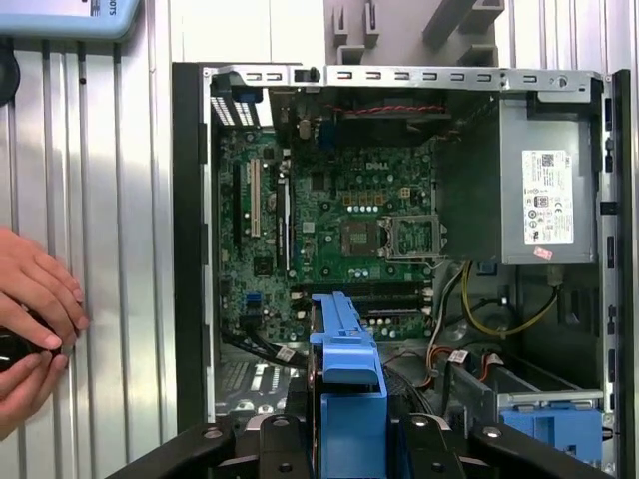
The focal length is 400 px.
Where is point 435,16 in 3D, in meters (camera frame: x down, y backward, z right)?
(-0.250, -0.430, 0.130)

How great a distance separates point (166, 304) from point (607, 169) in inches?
17.94

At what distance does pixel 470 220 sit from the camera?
1.242 feet

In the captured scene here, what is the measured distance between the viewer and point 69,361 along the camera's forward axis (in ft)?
1.49

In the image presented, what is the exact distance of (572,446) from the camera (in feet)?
1.03

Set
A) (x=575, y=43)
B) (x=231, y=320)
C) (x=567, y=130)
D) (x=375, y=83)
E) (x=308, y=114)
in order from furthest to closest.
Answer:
(x=575, y=43) > (x=231, y=320) > (x=308, y=114) > (x=567, y=130) > (x=375, y=83)

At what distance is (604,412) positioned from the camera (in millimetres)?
318

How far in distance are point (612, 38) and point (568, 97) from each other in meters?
0.29

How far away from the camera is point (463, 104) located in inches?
13.27

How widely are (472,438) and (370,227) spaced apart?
1.157 ft

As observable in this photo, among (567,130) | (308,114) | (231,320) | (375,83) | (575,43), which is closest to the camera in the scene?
(375,83)

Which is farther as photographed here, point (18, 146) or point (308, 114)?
point (18, 146)

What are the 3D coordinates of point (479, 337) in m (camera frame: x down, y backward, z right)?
(0.110, -0.462, 0.190)

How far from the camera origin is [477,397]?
0.35 m

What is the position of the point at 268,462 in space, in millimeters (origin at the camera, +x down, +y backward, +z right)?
(50, -91, -11)

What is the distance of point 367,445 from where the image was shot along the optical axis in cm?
12.5

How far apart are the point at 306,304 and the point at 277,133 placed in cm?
19.6

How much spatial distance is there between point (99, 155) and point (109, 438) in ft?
1.09

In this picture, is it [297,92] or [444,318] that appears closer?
[297,92]

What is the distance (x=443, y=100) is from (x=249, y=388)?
0.30 m

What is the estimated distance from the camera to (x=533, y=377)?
0.37 metres

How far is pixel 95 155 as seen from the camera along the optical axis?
1.506 feet

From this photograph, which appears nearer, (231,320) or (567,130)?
(567,130)
